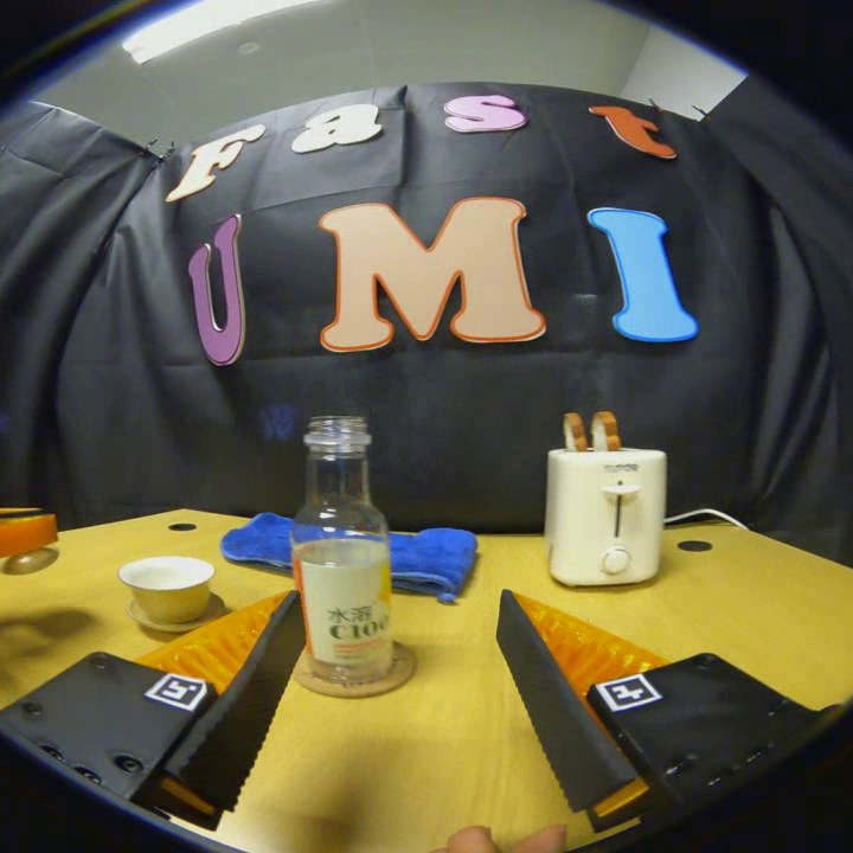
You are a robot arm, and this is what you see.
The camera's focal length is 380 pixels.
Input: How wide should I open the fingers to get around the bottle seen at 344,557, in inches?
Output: 2.3in.
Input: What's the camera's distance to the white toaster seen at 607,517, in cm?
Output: 34.7cm.
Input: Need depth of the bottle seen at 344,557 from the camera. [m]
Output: 0.203m.
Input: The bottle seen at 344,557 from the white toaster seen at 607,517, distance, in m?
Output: 0.281m.
